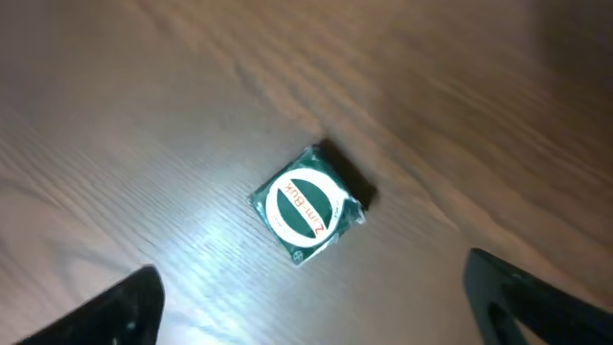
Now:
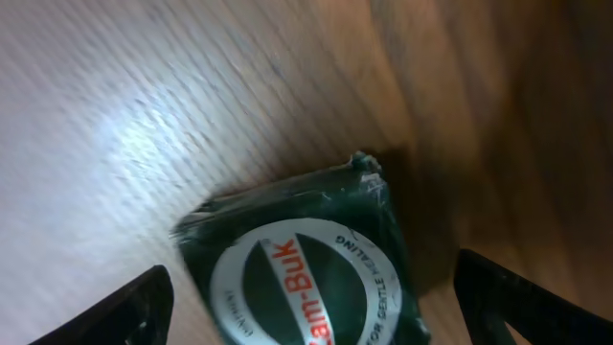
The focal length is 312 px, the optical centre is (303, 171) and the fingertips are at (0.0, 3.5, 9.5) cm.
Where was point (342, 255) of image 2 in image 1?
[310, 182]
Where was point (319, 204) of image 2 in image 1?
[294, 164]
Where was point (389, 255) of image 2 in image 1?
[326, 174]
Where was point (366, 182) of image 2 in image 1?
[306, 150]
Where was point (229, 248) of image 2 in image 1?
[268, 195]
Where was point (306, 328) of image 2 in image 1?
[310, 221]
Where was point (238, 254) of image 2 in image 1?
[272, 197]
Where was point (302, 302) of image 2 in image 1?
[304, 210]
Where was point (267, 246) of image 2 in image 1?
[282, 188]
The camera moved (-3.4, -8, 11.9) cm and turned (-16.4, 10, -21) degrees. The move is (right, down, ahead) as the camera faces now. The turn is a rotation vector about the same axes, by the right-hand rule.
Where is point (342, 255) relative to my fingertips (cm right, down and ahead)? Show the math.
In image 1: (310, 182)
Lens distortion: small
Corrected for the turn = (310, 182) rotated by (16.4, -10, 21) degrees = (268, 84)
Shift in y = 84 - 255 = -171 px
Pixels from centre = 84 - 171 = -87 px
Depth = (focal length * move down - pixels from centre * move ahead) / shift = (312 * (-8) - (-87) * 11.9) / (-171) = (-2496 - (-1035.3)) / (-171) = -1460.7 / (-171) = 8.5 cm
Right of the camera = (x - centre x) * depth / focal length = (342 - 303) * 8.5 / 312 = 1.1 cm
Down from the camera = (y - centre y) * depth / focal length = (255 - 171) * 8.5 / 312 = 2.3 cm
From the fingertips = (right, down, depth) - fingertips = (1.1, 2.3, 8.5) - (0.0, 3.5, 9.5) = (1.1, -1.2, -1.0) cm
Between the fingers? maybe
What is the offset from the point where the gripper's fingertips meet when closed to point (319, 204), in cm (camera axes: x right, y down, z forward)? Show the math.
In image 1: (294, 164)
Lens distortion: small
Corrected for the turn = (294, 164) rotated by (16.4, -10, 21) degrees = (258, 59)
Shift in y = 59 - 204 = -145 px
Pixels from centre = 59 - 171 = -112 px
Depth = (focal length * move down - pixels from centre * move ahead) / shift = (312 * (-8) - (-112) * 11.9) / (-145) = (-2496 - (-1332.8)) / (-145) = -1163.2 / (-145) = 8.0 cm
Right of the camera = (x - centre x) * depth / focal length = (319 - 303) * 8.0 / 312 = 0.4 cm
Down from the camera = (y - centre y) * depth / focal length = (204 - 171) * 8.0 / 312 = 0.8 cm
From the fingertips = (right, down, depth) - fingertips = (0.4, 0.8, 8.0) - (0.0, 3.5, 9.5) = (0.4, -2.7, -1.5) cm
Between the fingers? no
